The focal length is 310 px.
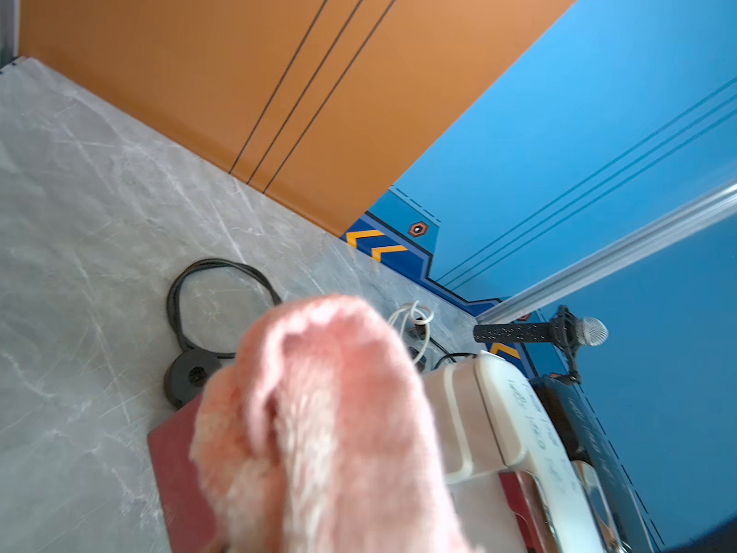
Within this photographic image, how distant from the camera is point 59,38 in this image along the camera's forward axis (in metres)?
0.376

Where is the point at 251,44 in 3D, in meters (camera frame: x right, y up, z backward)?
(-0.171, 0.315, -0.426)

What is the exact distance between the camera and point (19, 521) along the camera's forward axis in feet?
0.645

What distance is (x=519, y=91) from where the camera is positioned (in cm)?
54.7

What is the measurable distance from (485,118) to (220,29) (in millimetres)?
446

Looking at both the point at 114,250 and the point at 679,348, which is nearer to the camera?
the point at 114,250

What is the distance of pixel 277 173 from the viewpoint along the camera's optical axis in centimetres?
58.7

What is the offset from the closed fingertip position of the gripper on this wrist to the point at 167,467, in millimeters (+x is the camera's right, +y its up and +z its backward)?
(-164, -108, -158)

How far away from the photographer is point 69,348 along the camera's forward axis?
26.2 cm

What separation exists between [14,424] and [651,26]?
886 millimetres

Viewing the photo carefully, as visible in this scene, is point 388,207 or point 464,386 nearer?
point 464,386

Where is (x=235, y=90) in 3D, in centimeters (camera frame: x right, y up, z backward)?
(-21.4, 27.8, -46.6)

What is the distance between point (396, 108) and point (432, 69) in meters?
0.072

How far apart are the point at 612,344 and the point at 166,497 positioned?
99.0 cm

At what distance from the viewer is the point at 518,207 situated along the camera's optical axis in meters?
0.740

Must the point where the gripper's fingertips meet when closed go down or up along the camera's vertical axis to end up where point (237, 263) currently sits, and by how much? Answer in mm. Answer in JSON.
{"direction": "up", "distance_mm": 68}

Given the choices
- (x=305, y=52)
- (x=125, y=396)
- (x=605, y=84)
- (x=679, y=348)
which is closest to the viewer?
(x=125, y=396)

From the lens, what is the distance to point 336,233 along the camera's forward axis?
723 mm

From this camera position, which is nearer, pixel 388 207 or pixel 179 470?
pixel 179 470

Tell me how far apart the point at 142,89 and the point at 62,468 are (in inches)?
19.17

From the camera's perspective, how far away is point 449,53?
481 mm

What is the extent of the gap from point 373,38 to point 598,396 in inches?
34.19

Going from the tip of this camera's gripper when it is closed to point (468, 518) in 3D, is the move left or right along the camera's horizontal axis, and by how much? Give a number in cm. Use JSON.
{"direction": "right", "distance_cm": 3.8}

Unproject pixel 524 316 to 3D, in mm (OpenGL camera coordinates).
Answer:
(456, -112, -995)

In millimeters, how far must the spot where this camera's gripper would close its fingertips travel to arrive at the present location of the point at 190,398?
288

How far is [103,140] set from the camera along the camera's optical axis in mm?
391

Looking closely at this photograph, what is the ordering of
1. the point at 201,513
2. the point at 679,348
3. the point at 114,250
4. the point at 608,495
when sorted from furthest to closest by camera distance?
the point at 679,348
the point at 608,495
the point at 114,250
the point at 201,513
